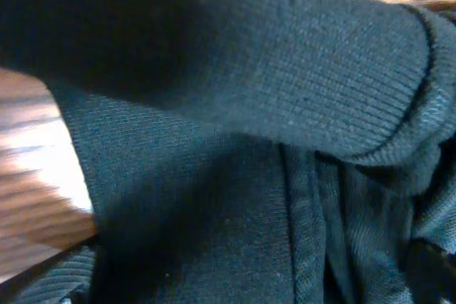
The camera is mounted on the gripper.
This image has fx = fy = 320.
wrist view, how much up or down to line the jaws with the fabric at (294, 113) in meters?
For the arm to point straight at the fabric at (294, 113), its up/down shift in the gripper's own frame is 0.048 m up.
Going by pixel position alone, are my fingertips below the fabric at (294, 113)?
Yes.
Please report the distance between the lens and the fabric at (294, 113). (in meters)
The scene depth at the fabric at (294, 113) is 0.065 m.
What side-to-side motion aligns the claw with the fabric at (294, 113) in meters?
The arm's lateral step to align the jaws with the fabric at (294, 113) is 0.008 m to the right.
